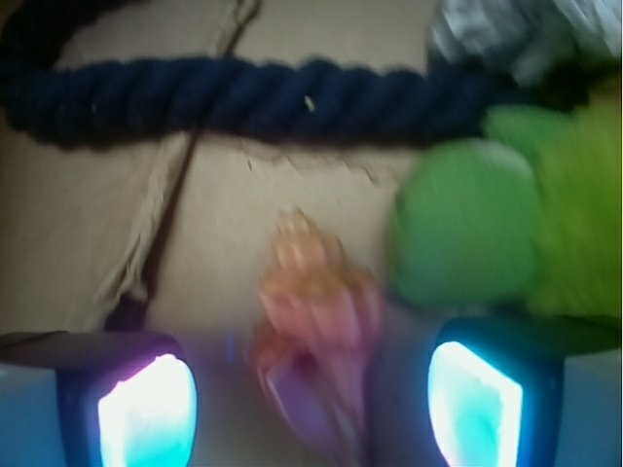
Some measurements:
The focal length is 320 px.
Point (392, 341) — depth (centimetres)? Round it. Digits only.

8

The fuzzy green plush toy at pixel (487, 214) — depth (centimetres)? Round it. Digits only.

6

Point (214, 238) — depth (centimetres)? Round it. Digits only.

9

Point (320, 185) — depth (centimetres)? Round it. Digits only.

9

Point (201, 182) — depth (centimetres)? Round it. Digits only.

9

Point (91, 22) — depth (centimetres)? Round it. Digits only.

9

